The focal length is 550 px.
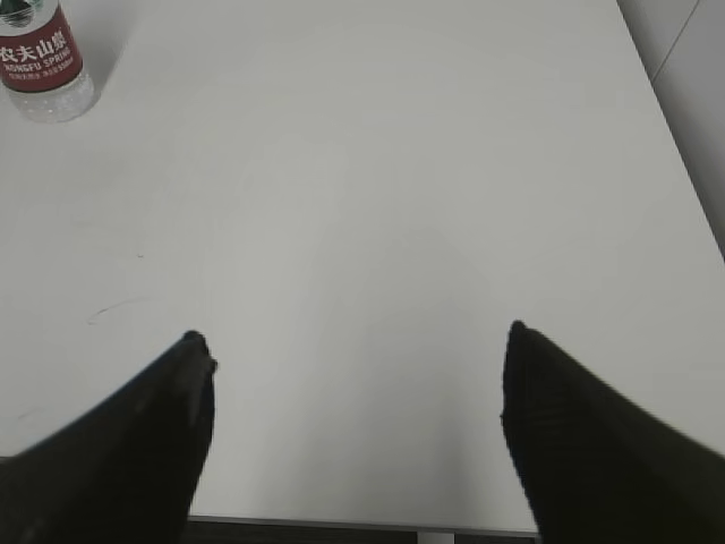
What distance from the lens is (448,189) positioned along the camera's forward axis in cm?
44.7

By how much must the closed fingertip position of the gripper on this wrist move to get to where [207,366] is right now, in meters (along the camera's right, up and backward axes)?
(-0.031, 0.002, 0.006)

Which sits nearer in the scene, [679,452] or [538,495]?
[679,452]

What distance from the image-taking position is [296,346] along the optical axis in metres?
0.360

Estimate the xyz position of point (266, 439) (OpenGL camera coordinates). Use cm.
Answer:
(-5.7, -11.0, -32.6)

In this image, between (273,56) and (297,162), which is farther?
(273,56)

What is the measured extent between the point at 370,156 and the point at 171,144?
16.3cm

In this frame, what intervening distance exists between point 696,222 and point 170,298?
0.403m

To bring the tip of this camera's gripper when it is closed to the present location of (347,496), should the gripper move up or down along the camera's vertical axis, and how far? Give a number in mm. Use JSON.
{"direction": "down", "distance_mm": 111}

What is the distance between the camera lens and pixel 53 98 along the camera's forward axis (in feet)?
1.438

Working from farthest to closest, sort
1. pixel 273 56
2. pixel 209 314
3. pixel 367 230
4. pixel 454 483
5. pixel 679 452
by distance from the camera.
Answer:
pixel 273 56 → pixel 367 230 → pixel 209 314 → pixel 454 483 → pixel 679 452

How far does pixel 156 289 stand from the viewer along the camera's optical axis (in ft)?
1.239

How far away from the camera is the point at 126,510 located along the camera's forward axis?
0.256 feet

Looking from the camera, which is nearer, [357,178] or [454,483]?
[454,483]

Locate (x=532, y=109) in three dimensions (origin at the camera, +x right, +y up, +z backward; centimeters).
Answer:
(15.4, 13.0, -51.1)

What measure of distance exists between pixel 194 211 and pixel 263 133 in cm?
9.7

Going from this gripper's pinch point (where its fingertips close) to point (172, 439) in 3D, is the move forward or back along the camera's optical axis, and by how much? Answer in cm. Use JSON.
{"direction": "back", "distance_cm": 2.5}

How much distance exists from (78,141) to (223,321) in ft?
0.689

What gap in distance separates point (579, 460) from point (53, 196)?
430 mm

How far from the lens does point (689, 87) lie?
0.534 m

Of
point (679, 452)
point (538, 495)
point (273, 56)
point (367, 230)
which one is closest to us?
point (679, 452)

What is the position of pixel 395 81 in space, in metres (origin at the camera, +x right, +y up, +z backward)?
(0.029, 0.160, -0.522)

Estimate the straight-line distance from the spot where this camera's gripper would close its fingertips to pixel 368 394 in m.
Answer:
0.232

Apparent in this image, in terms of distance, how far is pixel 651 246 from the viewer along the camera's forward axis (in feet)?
1.399

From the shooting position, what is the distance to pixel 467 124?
0.494 meters

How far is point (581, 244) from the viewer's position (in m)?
0.424

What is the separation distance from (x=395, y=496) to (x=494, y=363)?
0.106 meters
